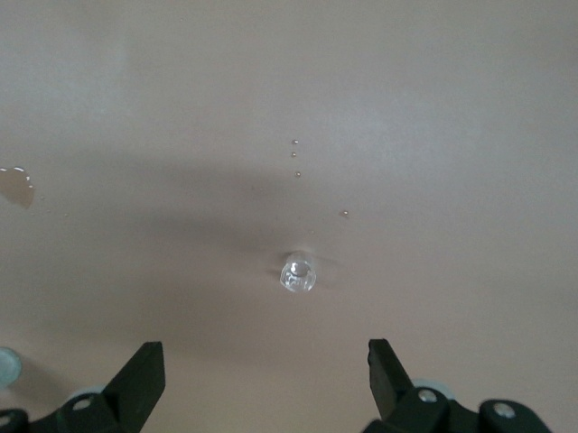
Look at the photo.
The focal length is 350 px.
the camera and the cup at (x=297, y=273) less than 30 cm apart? No
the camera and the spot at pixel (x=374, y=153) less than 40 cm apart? No
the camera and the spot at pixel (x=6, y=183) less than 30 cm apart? No
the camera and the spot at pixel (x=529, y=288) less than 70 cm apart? Yes
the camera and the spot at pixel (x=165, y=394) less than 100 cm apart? Yes
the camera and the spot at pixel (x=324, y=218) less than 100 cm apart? Yes
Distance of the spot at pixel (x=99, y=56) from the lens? Approx. 53.0 cm
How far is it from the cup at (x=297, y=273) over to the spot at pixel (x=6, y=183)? Approx. 50.8 cm
